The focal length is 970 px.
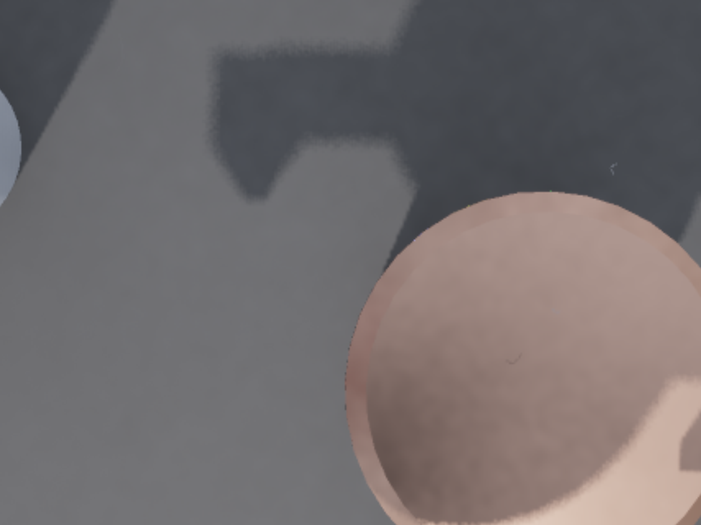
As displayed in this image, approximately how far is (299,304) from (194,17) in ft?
0.299

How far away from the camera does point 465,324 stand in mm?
175

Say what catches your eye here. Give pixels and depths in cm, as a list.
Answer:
- can (544, 391): 17.4 cm

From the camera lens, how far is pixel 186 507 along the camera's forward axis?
0.288 metres

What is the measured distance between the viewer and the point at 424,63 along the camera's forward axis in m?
0.285

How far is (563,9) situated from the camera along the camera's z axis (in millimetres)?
284

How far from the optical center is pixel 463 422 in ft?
0.574

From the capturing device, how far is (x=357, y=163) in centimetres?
28.6

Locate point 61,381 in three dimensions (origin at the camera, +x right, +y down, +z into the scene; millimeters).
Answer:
(-85, 35, 290)

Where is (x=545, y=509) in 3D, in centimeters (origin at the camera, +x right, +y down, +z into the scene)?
(3.5, 4.5, 17.4)

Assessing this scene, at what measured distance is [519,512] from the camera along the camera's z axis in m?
0.174

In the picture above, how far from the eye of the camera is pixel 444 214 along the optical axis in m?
0.285

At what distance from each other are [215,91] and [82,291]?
71 millimetres
